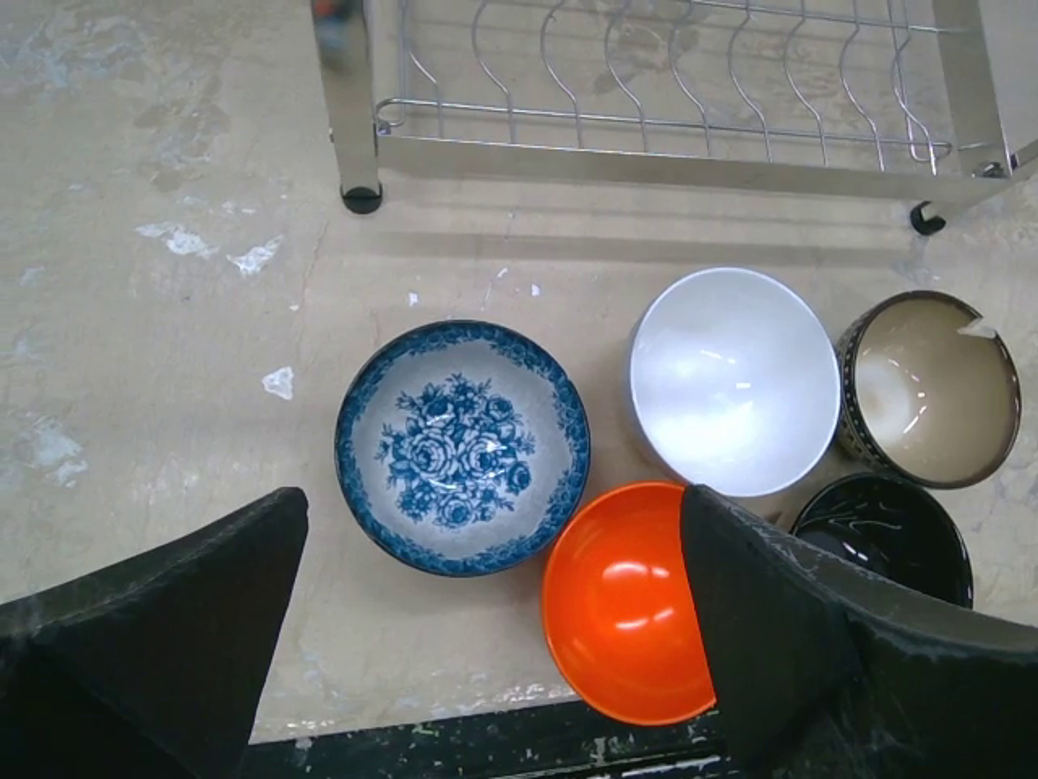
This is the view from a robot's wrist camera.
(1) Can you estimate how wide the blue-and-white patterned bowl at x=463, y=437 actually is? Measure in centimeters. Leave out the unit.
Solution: 11.8
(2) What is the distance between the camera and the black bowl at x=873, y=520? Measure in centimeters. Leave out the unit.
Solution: 35.7
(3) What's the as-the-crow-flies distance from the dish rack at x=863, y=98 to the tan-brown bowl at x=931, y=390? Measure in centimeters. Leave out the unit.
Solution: 21.7
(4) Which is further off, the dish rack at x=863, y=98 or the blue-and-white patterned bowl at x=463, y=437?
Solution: dish rack
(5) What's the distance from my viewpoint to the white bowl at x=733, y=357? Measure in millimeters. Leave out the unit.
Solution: 371
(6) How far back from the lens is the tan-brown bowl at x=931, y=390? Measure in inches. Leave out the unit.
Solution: 15.6
